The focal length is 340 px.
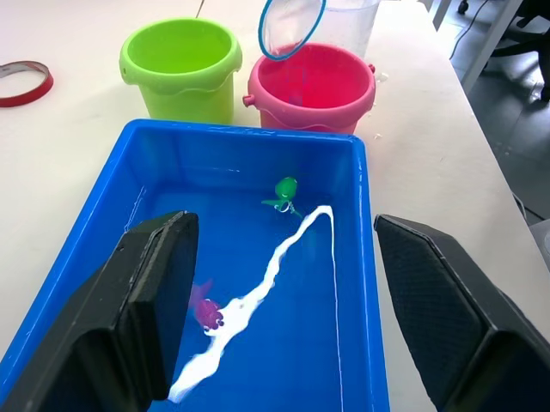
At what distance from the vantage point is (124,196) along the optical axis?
0.826ft

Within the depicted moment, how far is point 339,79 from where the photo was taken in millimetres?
322

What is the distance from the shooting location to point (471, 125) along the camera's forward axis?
0.403m

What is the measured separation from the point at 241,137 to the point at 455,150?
258 mm

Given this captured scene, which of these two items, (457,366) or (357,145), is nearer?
(457,366)

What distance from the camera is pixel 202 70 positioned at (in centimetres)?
28.6

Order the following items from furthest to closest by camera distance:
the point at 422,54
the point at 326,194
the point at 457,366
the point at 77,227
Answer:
the point at 422,54, the point at 326,194, the point at 77,227, the point at 457,366

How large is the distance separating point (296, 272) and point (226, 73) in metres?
0.183

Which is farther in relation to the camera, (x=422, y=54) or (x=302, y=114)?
(x=422, y=54)

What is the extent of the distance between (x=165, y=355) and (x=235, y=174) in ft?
0.762

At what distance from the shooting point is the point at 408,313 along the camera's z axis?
7.8cm

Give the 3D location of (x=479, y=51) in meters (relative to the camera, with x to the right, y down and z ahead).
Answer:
(0.748, -0.550, 1.190)

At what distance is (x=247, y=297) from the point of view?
24.2 centimetres

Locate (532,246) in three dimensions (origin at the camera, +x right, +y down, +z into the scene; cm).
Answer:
(24.2, 3.9, 30.8)

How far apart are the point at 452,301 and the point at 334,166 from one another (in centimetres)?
21.4

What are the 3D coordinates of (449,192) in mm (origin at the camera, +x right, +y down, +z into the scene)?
(179, -13, 337)

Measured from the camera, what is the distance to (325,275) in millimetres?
254

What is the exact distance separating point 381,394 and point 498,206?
0.864 feet

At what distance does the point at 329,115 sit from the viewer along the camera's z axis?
261 mm

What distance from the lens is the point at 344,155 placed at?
262 millimetres

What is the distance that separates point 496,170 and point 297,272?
262 millimetres

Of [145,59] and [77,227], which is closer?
[77,227]

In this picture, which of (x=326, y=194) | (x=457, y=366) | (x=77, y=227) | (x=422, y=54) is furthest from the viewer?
(x=422, y=54)
